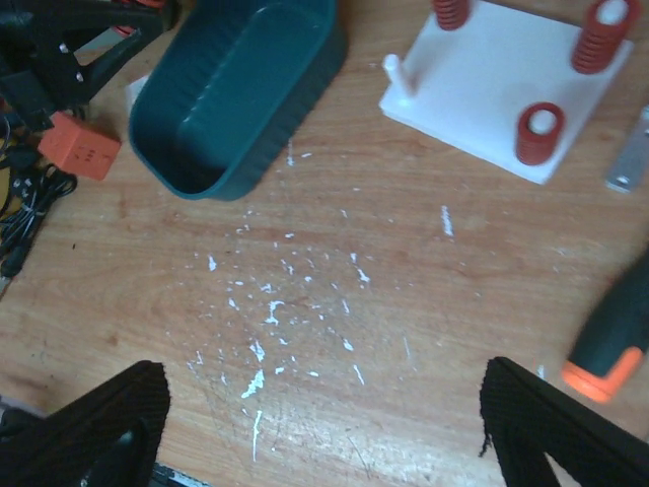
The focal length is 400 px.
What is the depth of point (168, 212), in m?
0.477
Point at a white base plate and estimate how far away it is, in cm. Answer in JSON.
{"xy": [477, 75], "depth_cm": 33.6}
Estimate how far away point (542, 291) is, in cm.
31.0
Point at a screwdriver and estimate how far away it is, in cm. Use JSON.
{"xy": [611, 344], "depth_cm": 25.8}
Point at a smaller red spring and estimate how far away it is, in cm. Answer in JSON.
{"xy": [449, 20], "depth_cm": 33.6}
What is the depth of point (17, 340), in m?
0.562
